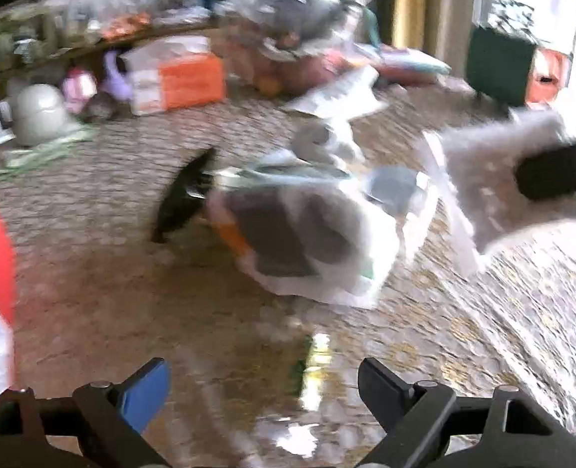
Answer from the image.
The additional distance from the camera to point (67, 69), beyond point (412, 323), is one thousand two hundred sixty-six millimetres.
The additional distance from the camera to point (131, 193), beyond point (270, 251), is one hundred twenty millimetres.
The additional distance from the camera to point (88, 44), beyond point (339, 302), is one thousand one hundred sixteen millimetres.
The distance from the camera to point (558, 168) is one hundred eleven millimetres.
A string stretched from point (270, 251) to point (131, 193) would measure one hundred eighty-eight millimetres.
